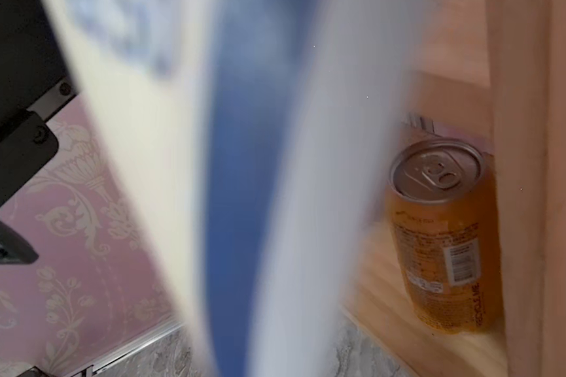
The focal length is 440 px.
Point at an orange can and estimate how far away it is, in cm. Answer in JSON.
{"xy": [443, 234], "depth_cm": 23.7}
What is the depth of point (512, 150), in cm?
11.3
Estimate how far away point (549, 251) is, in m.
0.13
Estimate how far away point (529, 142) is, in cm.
10.8
